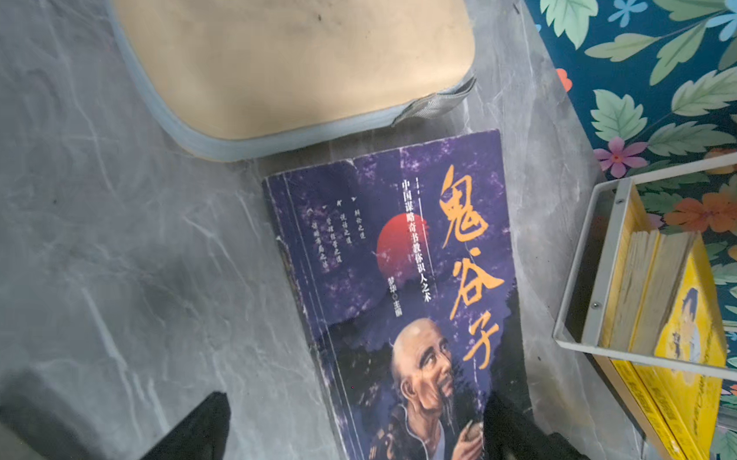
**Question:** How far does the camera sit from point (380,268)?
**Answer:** 15.7 cm

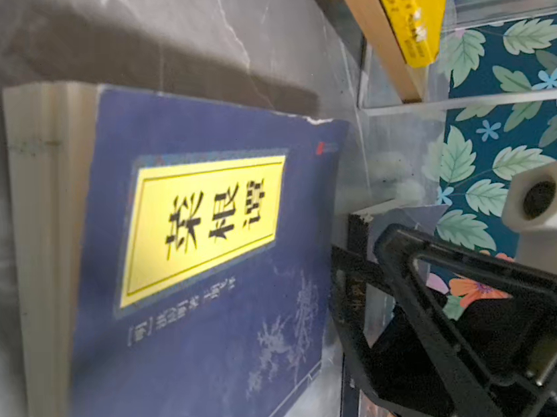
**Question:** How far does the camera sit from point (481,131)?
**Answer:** 77.0 cm

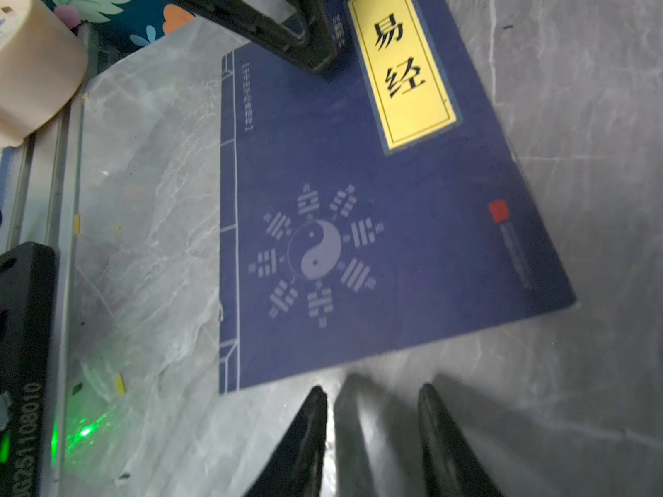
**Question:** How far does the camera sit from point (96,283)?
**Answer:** 17.1 cm

